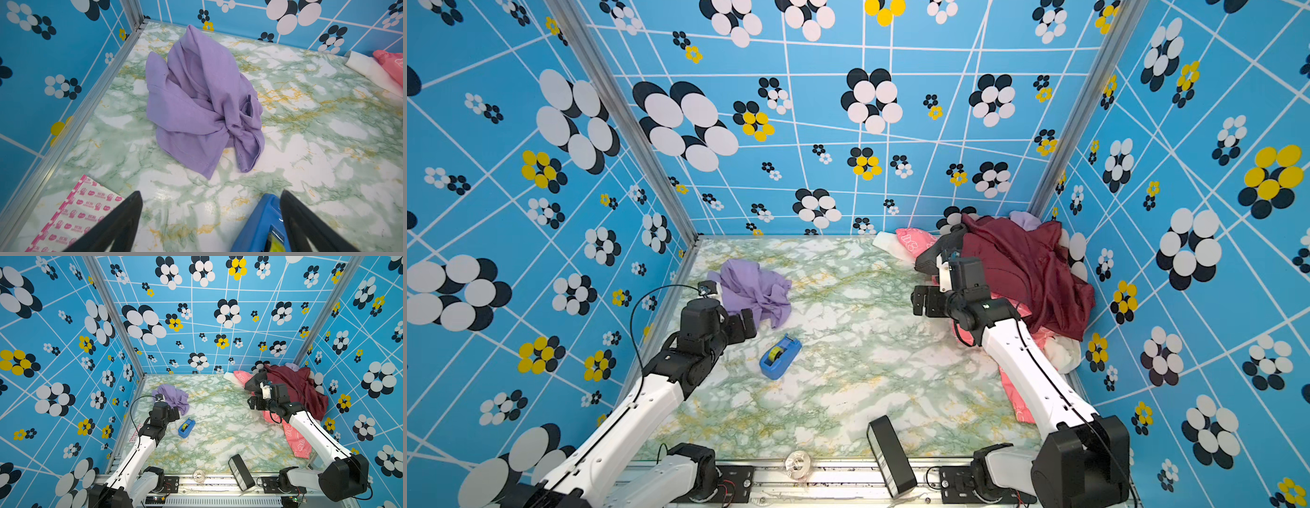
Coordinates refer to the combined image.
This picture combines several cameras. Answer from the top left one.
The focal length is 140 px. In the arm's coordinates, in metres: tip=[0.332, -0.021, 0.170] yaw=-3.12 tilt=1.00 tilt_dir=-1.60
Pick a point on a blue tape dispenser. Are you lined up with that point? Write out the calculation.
Blue tape dispenser: at (259, 226)
Going straight down, the gripper lands at: (199, 203)
Offset right in the picture ≈ 0.080 m
Offset up in the picture ≈ -0.027 m
Picture right, in the arm's axes = (cos(yaw), sin(yaw)) = (cos(-3.12), sin(-3.12)) = (-1.000, -0.022)
Picture up, in the arm's axes = (-sin(yaw), cos(yaw)) = (0.022, -1.000)
Move = offset right × picture right + offset up × picture up = 0.080 × (-1.000, -0.022) + (-0.027) × (0.022, -1.000) = (-0.081, 0.025) m
Target = tip + move = (0.332, -0.021) + (-0.081, 0.025) = (0.251, 0.004) m
Length of the move = √((-0.081)² + 0.025²) = 0.085 m
Lined up (within 0.02 m)? 0.085 ≥ 0.02, so no
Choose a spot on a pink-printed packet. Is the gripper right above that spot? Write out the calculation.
Pink-printed packet: at (71, 218)
Going straight down, the gripper lands at: (199, 203)
Offset right in the picture ≈ -0.188 m
Offset up in the picture ≈ -0.016 m
Picture right, in the arm's axes = (cos(yaw), sin(yaw)) = (cos(-3.12), sin(-3.12)) = (-1.000, -0.022)
Picture up, in the arm's axes = (-sin(yaw), cos(yaw)) = (0.022, -1.000)
Move = offset right × picture right + offset up × picture up = -0.188 × (-1.000, -0.022) + (-0.016) × (0.022, -1.000) = (0.188, 0.020) m
Target = tip + move = (0.332, -0.021) + (0.188, 0.020) = (0.520, -0.001) m
Length of the move = √(0.188² + 0.020²) = 0.189 m
Lined up (within 0.02 m)? 0.189 ≥ 0.02, so no
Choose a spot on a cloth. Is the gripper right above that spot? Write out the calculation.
Cloth: at (200, 104)
Going straight down, the gripper lands at: (199, 203)
Offset right in the picture ≈ -0.004 m
Offset up in the picture ≈ 0.137 m
Picture right, in the arm's axes = (cos(yaw), sin(yaw)) = (cos(-3.12), sin(-3.12)) = (-1.000, -0.022)
Picture up, in the arm's axes = (-sin(yaw), cos(yaw)) = (0.022, -1.000)
Move = offset right × picture right + offset up × picture up = -0.004 × (-1.000, -0.022) + 0.137 × (0.022, -1.000) = (0.007, -0.137) m
Target = tip + move = (0.332, -0.021) + (0.007, -0.137) = (0.339, -0.158) m
Length of the move = √(0.007² + (-0.137)²) = 0.137 m
Lined up (within 0.02 m)? 0.137 ≥ 0.02, so no
